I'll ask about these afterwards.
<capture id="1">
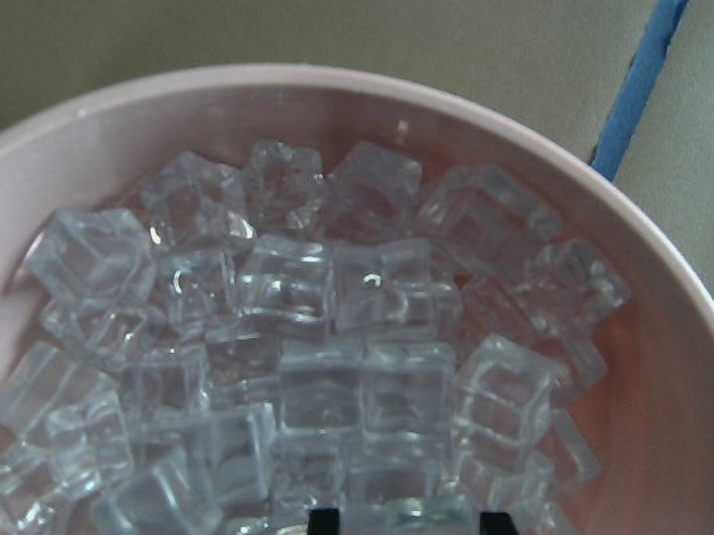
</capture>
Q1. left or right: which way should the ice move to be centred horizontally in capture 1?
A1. Right.

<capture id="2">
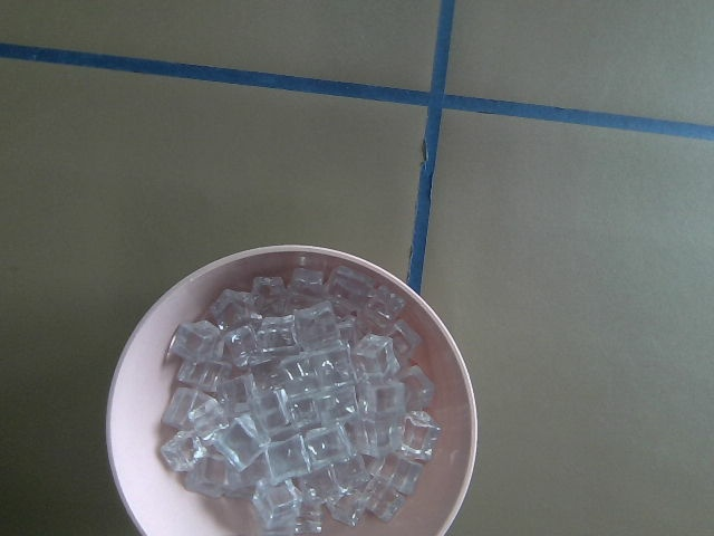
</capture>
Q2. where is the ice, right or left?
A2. Left.

